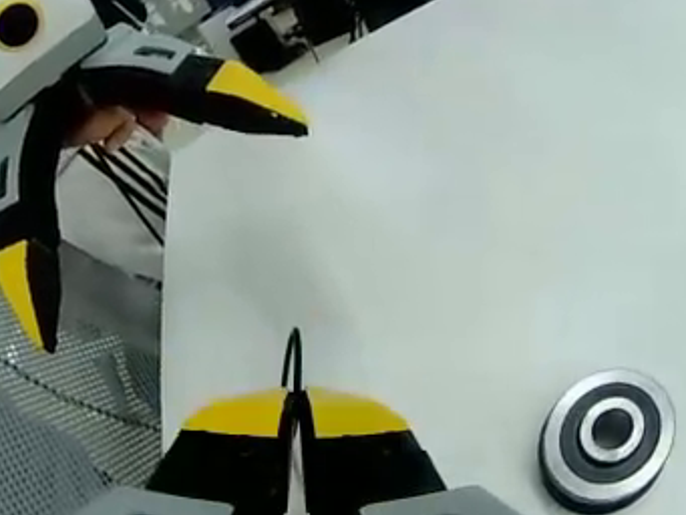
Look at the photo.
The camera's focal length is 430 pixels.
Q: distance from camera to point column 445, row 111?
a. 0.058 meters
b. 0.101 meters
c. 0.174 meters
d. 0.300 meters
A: d. 0.300 meters
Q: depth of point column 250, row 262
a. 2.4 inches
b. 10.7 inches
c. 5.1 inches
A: b. 10.7 inches
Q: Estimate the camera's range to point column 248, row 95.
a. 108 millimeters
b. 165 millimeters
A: b. 165 millimeters
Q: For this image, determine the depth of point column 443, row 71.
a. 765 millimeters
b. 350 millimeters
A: b. 350 millimeters
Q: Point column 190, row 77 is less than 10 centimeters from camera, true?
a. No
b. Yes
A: a. No
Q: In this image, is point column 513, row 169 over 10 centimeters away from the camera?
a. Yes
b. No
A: a. Yes
